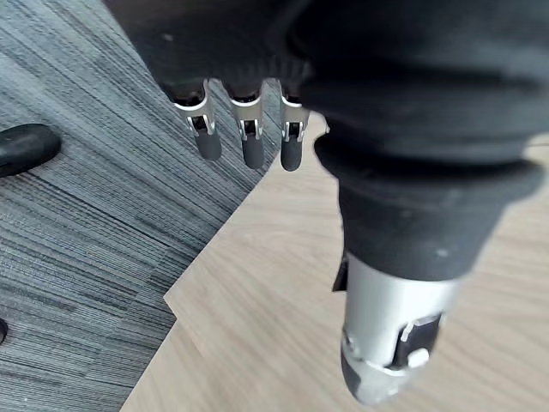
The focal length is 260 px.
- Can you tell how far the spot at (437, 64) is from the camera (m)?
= 0.037
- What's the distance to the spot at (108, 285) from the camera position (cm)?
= 55.2
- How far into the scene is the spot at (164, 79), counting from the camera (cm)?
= 7.9
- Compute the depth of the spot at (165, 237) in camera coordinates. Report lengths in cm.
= 61.0
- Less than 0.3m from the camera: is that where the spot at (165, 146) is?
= No
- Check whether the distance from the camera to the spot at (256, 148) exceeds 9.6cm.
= Yes
